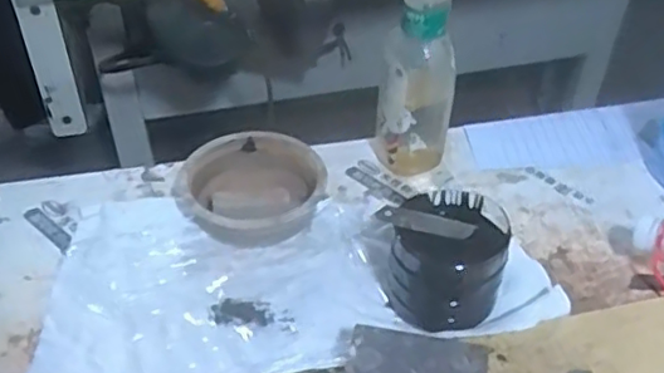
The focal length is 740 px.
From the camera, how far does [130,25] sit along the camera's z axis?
1376mm

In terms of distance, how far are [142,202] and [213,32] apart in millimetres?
551

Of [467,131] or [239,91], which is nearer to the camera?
[467,131]

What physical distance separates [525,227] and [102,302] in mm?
381

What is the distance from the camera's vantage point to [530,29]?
182.3 cm

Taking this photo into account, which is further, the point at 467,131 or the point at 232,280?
the point at 467,131

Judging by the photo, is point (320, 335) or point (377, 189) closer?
point (320, 335)

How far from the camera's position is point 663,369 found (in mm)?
548

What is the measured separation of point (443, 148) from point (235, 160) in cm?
20.9

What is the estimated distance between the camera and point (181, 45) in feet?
4.09

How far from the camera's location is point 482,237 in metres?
0.56

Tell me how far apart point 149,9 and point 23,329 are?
0.68m

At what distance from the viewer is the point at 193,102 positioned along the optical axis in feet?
5.49

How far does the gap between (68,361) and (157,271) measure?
10.6 centimetres

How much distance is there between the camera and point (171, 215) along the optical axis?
68.8 centimetres

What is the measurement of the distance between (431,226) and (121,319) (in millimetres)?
259

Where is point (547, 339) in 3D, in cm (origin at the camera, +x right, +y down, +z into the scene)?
(16.9, 12.0, 56.9)

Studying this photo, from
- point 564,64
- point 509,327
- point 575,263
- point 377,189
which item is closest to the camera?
point 509,327

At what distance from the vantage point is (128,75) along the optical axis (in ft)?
5.18

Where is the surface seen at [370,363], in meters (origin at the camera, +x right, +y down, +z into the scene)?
(0.027, 0.127, 0.523)

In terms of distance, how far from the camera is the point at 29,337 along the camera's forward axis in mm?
584

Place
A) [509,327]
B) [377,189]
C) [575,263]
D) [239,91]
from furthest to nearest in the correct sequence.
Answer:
1. [239,91]
2. [377,189]
3. [575,263]
4. [509,327]

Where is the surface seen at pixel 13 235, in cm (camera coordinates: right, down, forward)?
(-28.9, 4.5, 67.4)
